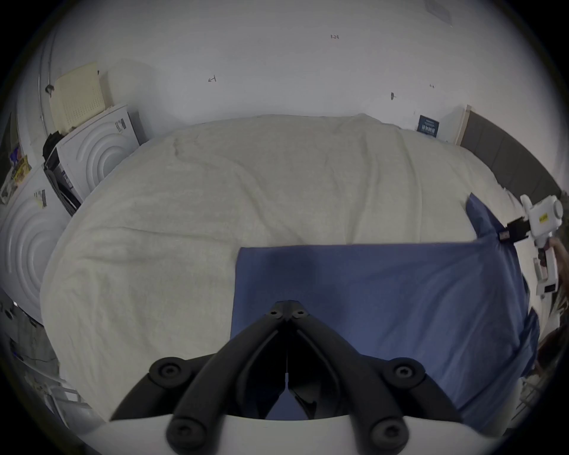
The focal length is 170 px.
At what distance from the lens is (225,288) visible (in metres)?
0.17

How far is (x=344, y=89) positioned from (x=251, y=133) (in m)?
0.60

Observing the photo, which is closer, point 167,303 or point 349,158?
point 167,303

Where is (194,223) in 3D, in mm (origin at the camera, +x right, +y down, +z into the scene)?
(-139, -7, 238)

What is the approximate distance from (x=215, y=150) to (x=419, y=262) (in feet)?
1.69

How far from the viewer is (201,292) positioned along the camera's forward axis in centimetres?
17.0

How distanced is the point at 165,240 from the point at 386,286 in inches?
12.17

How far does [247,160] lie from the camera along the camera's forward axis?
357mm

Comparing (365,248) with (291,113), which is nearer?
(365,248)

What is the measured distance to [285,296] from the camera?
0.541ft

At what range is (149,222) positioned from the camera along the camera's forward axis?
0.24 metres

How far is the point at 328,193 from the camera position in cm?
27.0

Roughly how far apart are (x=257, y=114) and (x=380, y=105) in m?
0.69

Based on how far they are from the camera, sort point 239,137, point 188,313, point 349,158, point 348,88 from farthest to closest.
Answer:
point 348,88 → point 239,137 → point 349,158 → point 188,313

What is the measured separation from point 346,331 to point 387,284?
0.07 metres

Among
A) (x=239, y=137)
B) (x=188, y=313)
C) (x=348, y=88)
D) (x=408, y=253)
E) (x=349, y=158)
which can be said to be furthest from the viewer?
(x=348, y=88)

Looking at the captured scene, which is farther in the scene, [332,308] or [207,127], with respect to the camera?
[207,127]

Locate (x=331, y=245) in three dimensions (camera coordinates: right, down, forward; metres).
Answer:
(0.058, 0.022, 0.202)

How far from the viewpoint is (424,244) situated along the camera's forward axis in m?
0.20

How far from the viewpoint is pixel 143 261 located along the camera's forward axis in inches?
7.65

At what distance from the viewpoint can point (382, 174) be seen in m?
0.31

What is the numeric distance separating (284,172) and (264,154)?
0.10 m

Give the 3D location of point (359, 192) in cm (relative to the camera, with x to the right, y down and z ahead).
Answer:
(13.0, -6.1, 27.0)
